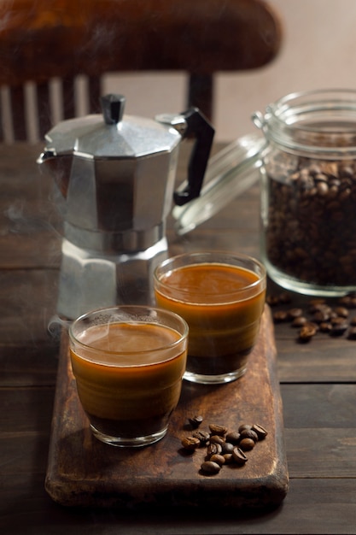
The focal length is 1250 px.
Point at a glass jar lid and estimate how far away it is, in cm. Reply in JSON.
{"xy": [222, 181], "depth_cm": 102.8}
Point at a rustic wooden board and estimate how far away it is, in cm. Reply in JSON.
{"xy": [166, 458], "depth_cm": 74.4}
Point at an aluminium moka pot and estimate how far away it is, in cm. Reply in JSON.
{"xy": [119, 199], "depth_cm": 87.2}
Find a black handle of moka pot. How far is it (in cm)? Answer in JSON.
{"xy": [196, 154], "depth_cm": 96.0}
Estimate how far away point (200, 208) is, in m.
1.043
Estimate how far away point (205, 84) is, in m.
1.343
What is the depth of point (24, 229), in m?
1.064
